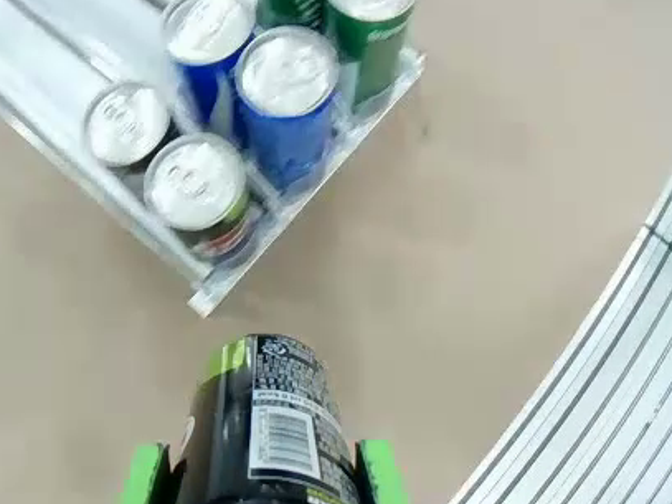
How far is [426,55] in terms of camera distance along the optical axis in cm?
46.4

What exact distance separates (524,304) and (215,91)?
0.267 meters

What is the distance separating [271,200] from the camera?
41.5 centimetres

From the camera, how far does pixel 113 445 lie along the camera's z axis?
39.3 centimetres

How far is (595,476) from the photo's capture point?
1.754ft

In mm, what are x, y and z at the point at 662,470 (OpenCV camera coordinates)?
(356, 223, 539)

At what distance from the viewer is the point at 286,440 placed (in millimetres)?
127

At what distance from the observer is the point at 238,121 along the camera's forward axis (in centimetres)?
37.6

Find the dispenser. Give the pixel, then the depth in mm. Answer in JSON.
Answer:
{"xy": [50, 0], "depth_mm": 457}

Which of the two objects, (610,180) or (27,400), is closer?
(27,400)

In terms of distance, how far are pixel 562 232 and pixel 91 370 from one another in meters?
0.373

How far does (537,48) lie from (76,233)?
407 mm

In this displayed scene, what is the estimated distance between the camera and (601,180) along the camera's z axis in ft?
1.488

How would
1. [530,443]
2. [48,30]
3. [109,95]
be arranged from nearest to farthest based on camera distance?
1. [109,95]
2. [48,30]
3. [530,443]

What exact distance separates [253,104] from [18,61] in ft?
0.937

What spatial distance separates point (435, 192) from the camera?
44.2 centimetres

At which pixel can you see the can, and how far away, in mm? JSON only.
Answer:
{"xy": [263, 455], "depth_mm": 120}

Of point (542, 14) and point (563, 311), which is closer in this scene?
point (563, 311)

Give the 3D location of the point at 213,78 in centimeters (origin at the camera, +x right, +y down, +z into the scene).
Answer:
(-6.6, -9.7, 31.7)
